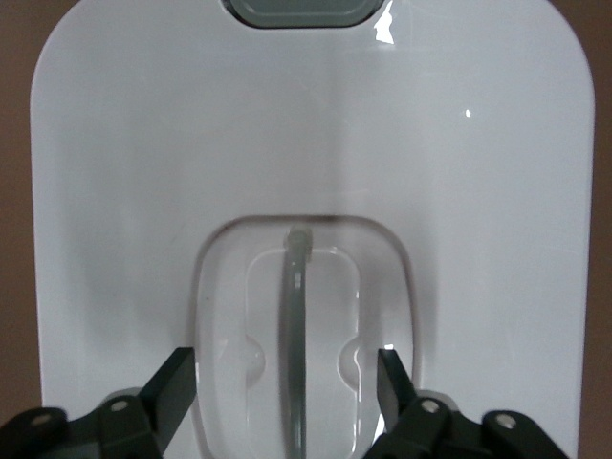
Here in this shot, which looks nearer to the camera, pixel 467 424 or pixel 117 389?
pixel 467 424

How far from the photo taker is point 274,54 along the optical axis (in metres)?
0.14

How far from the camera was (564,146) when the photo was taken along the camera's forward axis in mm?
142

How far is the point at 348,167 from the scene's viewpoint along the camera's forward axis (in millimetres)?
146

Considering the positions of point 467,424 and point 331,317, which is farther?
point 331,317

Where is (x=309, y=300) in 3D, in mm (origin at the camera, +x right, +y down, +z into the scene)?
(0, 28, 154)

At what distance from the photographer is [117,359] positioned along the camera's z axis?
0.526ft

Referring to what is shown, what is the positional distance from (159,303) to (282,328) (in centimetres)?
5.4

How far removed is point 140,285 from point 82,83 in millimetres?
85

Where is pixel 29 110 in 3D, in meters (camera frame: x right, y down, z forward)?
(-0.115, -0.051, 0.151)

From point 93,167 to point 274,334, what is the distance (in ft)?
0.33

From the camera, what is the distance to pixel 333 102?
14.3 centimetres

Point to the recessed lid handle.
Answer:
(295, 316)

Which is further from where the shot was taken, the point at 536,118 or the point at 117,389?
the point at 117,389

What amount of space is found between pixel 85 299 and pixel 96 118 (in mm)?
76

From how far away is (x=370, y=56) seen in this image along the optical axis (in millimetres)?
140

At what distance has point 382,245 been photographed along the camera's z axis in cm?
15.1

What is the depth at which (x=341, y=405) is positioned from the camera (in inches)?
6.23
